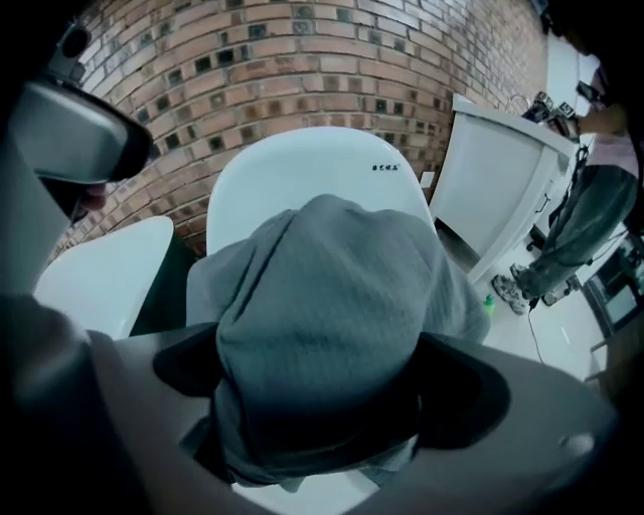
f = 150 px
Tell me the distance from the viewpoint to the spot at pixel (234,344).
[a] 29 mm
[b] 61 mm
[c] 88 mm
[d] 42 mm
b

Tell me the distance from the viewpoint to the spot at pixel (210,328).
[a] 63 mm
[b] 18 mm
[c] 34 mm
a

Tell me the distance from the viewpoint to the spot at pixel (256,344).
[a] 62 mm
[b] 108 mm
a

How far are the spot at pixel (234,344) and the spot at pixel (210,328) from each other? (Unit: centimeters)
1.6 cm.

